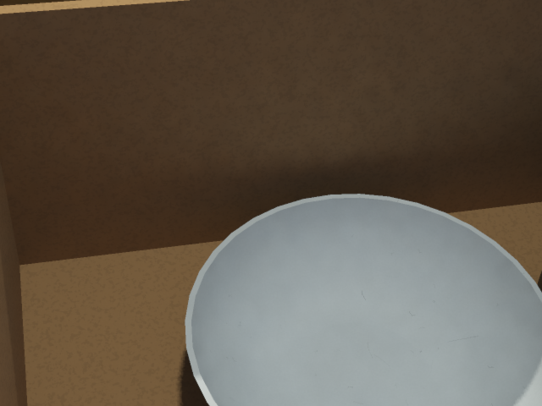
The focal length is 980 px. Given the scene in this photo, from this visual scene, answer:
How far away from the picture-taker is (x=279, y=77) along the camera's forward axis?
494 millimetres

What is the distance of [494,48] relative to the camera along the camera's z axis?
0.512m

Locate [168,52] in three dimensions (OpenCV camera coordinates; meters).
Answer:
(-0.049, -0.072, 0.469)

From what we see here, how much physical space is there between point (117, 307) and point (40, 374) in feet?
0.186

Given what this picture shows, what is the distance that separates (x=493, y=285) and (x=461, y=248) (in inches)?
1.05

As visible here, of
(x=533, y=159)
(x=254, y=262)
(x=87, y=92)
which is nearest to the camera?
(x=87, y=92)

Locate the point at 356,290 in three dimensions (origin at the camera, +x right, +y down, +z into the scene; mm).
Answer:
(47, 48, 540)

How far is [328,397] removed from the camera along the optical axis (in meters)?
0.495

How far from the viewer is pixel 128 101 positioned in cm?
48.4

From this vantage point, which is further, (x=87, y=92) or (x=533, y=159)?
(x=533, y=159)

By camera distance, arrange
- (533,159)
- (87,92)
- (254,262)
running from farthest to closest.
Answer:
(533,159), (254,262), (87,92)

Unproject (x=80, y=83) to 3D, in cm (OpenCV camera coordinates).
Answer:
(-9.1, -5.8, 47.0)

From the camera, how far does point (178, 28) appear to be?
46.0 cm

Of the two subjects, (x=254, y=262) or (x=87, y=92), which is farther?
(x=254, y=262)

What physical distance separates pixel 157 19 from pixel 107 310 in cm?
16.7

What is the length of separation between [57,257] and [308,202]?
0.480 feet

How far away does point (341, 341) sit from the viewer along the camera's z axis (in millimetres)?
521

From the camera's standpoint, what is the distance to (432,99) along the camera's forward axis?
528mm

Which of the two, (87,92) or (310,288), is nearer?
(87,92)

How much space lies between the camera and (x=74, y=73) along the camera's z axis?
1.526 feet

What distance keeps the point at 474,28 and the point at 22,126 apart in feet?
0.764

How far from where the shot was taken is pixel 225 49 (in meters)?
0.475

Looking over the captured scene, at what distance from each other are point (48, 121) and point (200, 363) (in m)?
0.140
